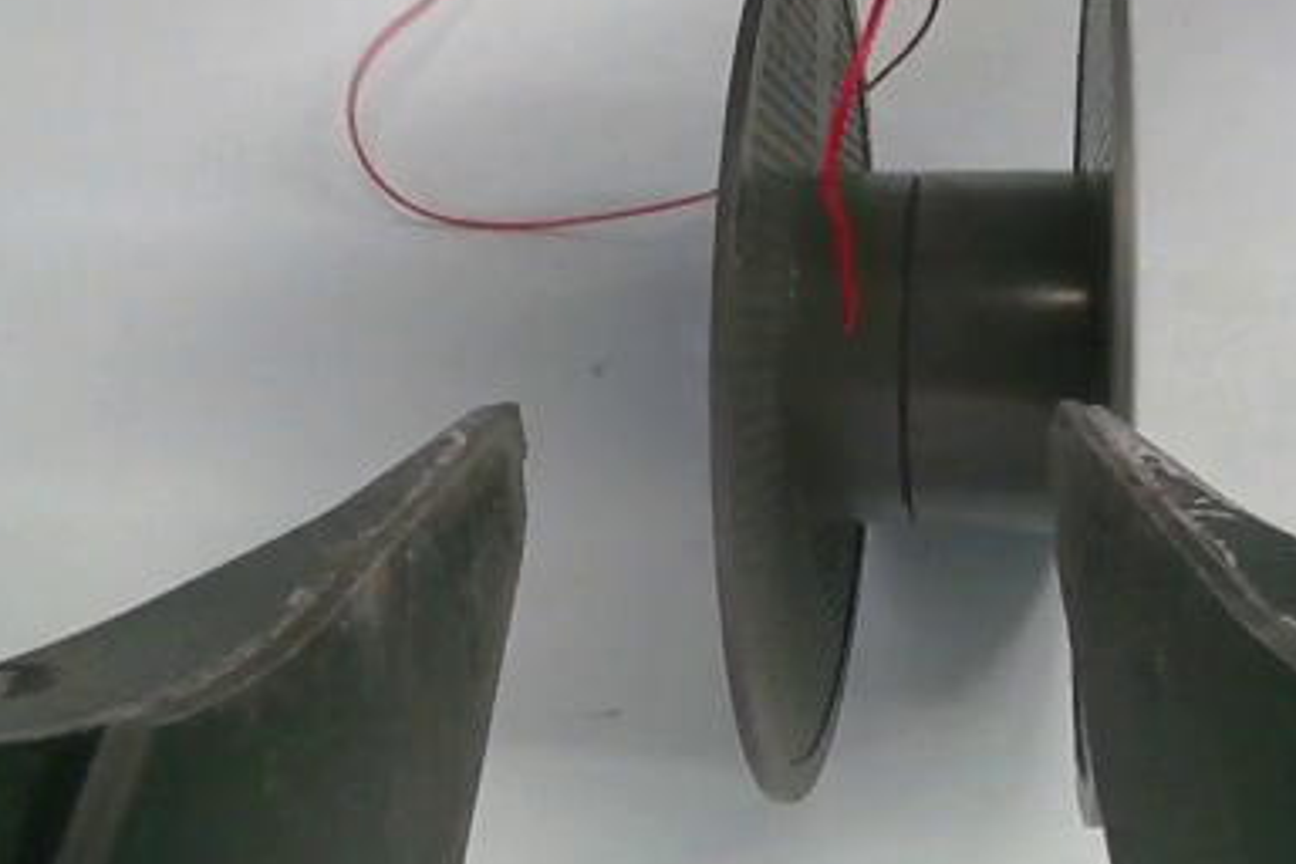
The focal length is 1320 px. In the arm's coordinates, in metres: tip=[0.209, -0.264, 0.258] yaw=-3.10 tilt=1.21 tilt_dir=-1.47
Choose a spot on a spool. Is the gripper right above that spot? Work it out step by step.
Spool: pixel (906, 420)
Spot straight below the gripper: (948, 614)
Gap right in the picture ≈ 0.002 m
Gap up in the picture ≈ 0.029 m
Picture right, in the arm's axes = (cos(yaw), sin(yaw)) = (cos(-3.10), sin(-3.10)) = (-0.999, -0.042)
Picture up, in the arm's axes = (-sin(yaw), cos(yaw)) = (0.042, -0.999)
Move = gap right × picture right + gap up × picture up = 0.002 × (-0.999, -0.042) + 0.029 × (0.042, -0.999) = (-0.001, -0.029) m
New position = tip + move = (0.209, -0.264) + (-0.001, -0.029) = (0.208, -0.293) m
Distance to move = √((-0.001)² + (-0.029)²) = 0.029 m
Lined up (within 0.02 m)? 0.029 ≥ 0.02, so no
